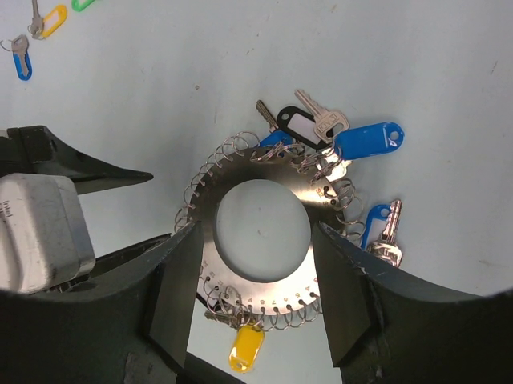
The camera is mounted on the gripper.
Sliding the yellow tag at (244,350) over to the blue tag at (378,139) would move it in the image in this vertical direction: up.
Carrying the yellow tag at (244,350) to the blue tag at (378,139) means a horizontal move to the right in the frame.
